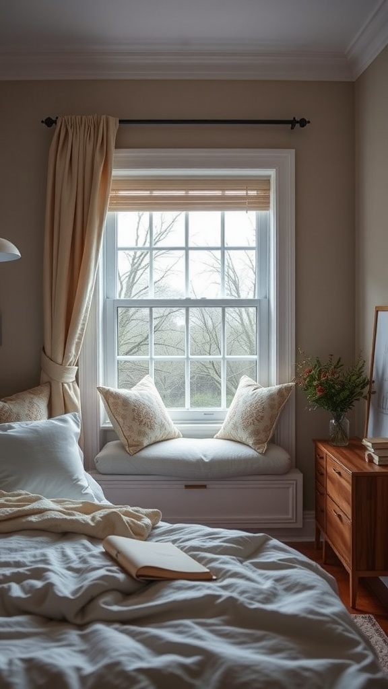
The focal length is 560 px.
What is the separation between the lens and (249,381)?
3.73 meters

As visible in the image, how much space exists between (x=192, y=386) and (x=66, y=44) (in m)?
2.32

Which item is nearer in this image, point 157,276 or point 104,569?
point 104,569

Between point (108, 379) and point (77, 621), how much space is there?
2427 mm

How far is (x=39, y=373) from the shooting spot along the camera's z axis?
144 inches

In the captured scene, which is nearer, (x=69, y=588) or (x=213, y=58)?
(x=69, y=588)

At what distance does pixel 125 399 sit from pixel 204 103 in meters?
1.97

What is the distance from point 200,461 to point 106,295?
4.35 ft

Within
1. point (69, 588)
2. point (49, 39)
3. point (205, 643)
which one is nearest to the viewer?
point (205, 643)

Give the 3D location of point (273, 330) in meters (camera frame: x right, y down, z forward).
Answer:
(0.53, -0.09, 3.72)

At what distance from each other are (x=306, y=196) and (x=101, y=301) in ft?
4.99

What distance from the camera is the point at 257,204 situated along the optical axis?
3.77 metres

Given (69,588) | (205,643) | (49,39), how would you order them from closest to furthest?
(205,643)
(69,588)
(49,39)

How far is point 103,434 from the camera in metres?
3.78

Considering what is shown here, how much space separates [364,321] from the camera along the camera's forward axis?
353 cm

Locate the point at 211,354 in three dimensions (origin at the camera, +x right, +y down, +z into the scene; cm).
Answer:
(12, 7, 388)

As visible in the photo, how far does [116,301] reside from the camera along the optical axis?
3.85m

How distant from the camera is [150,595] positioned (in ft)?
5.21

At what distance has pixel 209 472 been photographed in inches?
133

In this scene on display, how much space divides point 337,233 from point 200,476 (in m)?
1.81

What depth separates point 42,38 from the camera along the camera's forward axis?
3.36m

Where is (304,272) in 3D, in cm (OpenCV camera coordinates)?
(73, -47, 368)

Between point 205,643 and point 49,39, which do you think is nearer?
point 205,643
